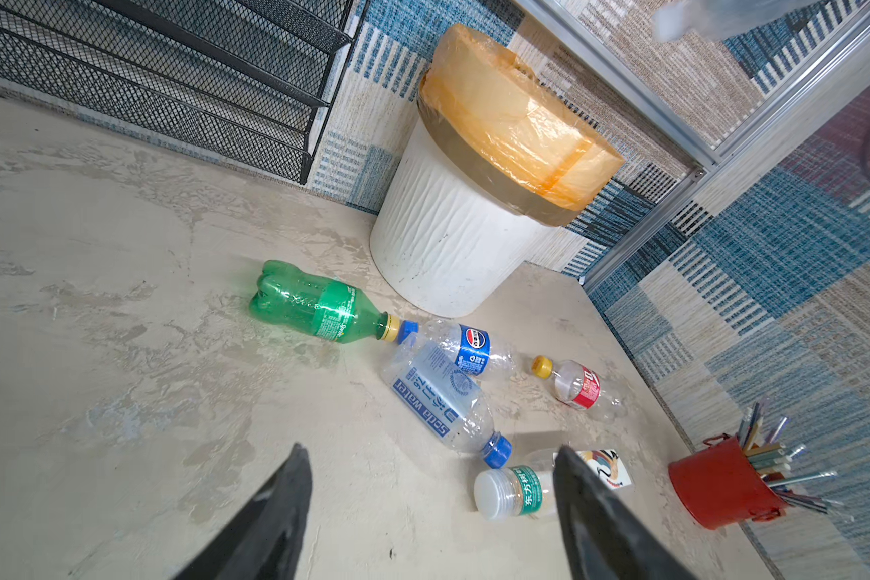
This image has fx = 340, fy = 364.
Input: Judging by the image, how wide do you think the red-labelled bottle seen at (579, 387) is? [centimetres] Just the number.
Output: 6
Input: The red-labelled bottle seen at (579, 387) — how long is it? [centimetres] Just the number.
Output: 16
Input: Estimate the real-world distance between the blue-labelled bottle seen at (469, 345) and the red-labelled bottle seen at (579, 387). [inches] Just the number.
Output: 8
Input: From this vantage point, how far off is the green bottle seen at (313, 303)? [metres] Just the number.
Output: 0.35
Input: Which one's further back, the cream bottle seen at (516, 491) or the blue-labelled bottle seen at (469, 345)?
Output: blue-labelled bottle
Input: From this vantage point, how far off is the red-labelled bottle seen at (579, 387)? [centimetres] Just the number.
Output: 50
